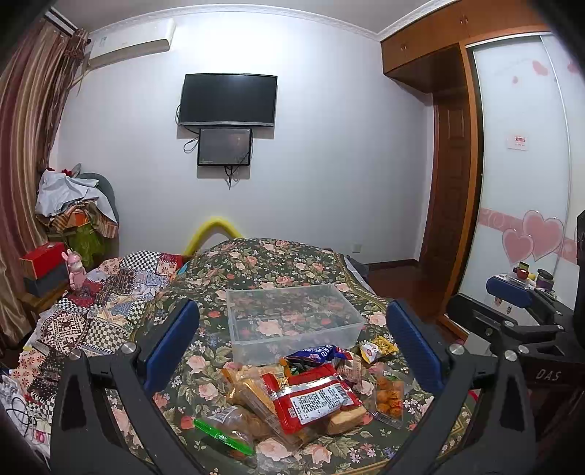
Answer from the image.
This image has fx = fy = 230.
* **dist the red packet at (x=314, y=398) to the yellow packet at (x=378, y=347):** 21.8 cm.
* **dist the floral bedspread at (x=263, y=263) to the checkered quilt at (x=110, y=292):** 72.8 cm.
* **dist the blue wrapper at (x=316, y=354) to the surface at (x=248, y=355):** 11.4 cm.
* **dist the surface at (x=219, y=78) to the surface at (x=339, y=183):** 132.5 cm.
